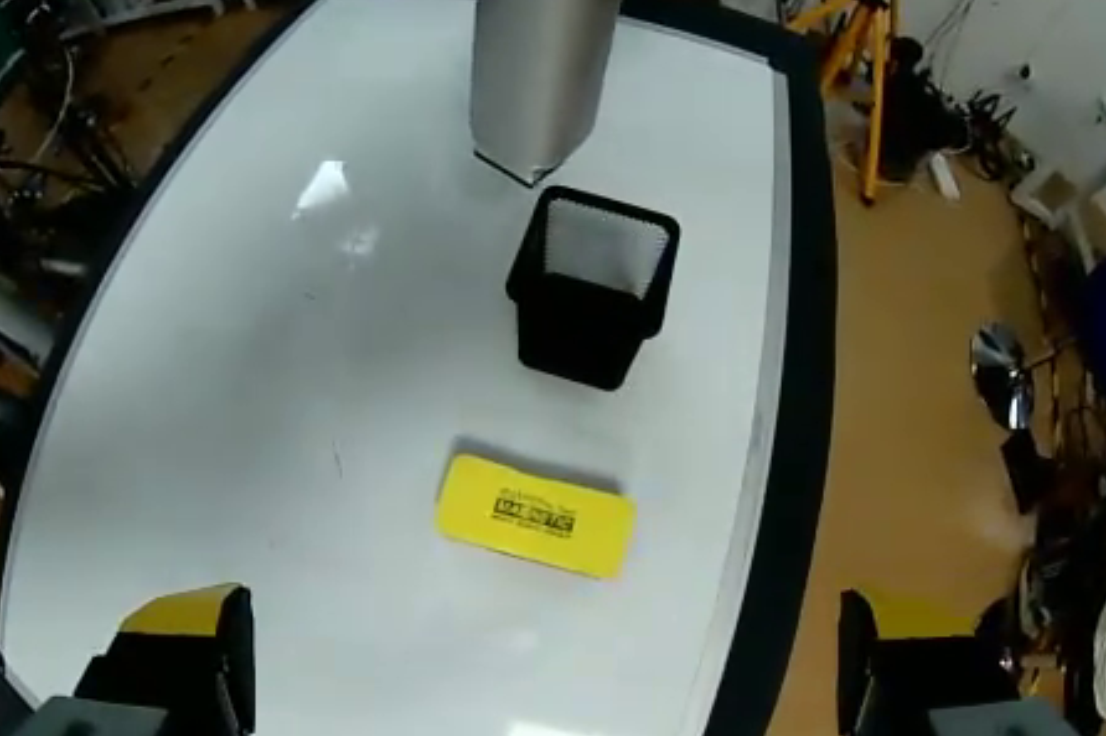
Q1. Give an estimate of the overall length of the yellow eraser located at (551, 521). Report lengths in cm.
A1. 10.7 cm end to end.

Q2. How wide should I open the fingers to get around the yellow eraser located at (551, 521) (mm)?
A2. Roughly 45 mm.

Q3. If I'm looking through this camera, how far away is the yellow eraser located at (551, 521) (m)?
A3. I'd estimate 0.285 m.

